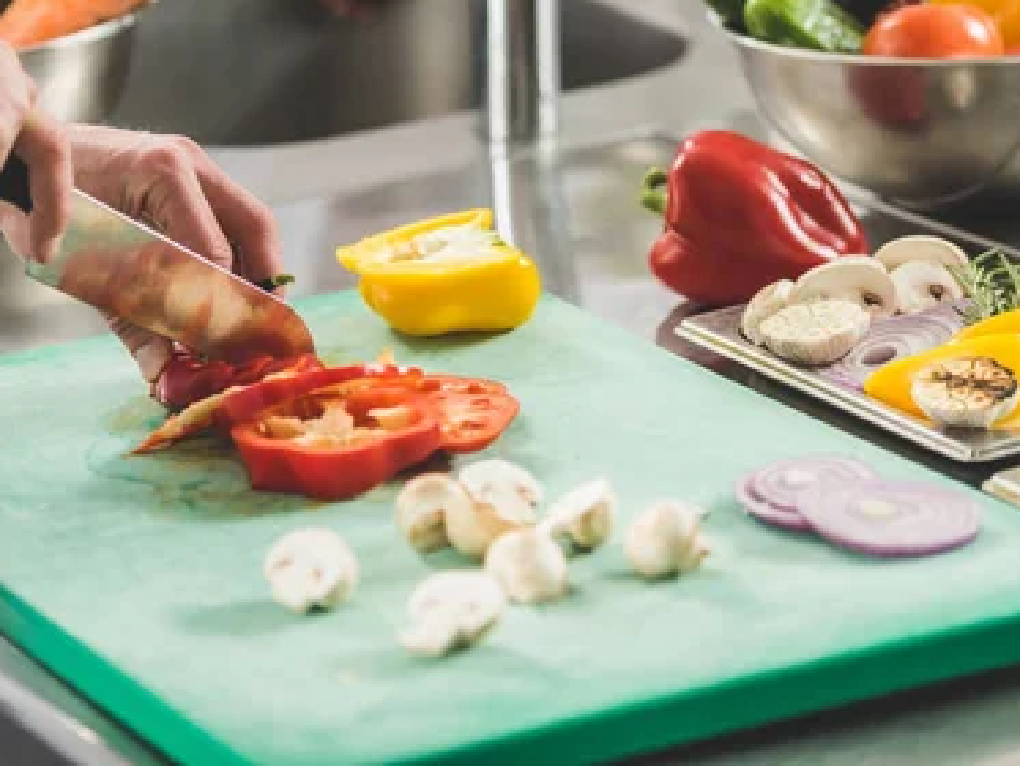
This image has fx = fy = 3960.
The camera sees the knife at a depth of 1.90 m.
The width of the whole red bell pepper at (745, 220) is 0.08 m.
